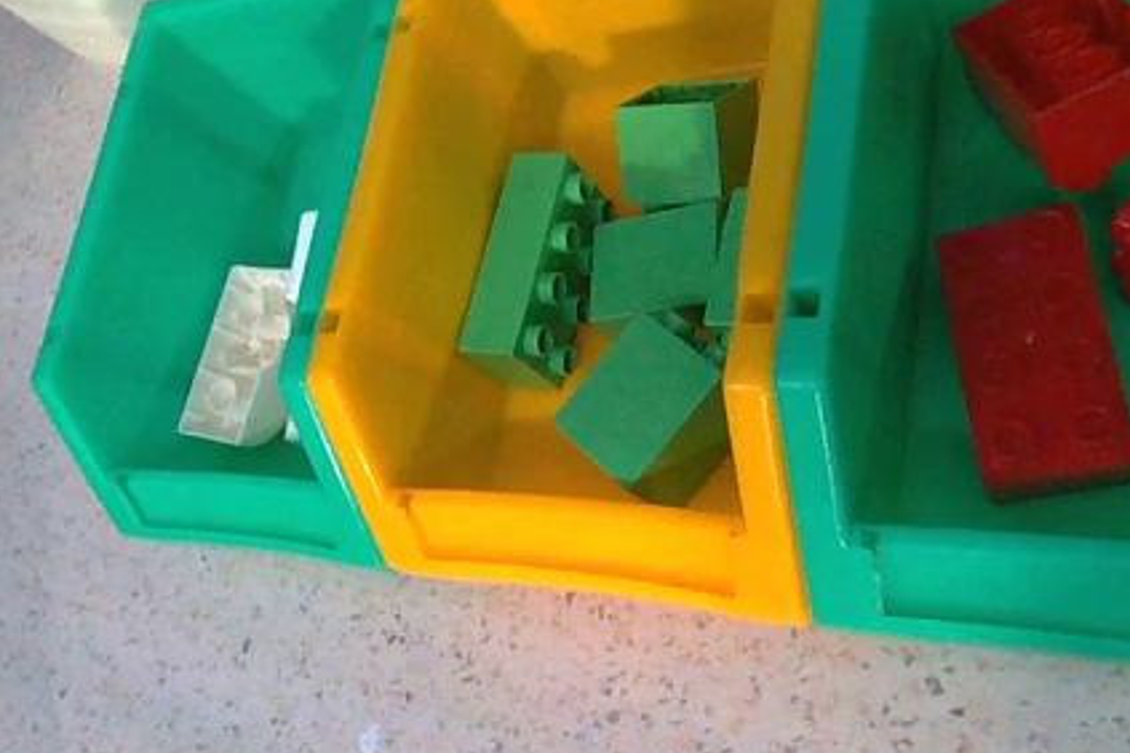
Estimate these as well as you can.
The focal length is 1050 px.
Operator: When packing a bag, which of the yellow bin at (551, 6) or the red lego at (1037, 367) is the less bulky item to fit in?
Robot: the red lego
Operator: After a vertical flip of this frame, where would the red lego at (1037, 367) appear: left or right?
Robot: right
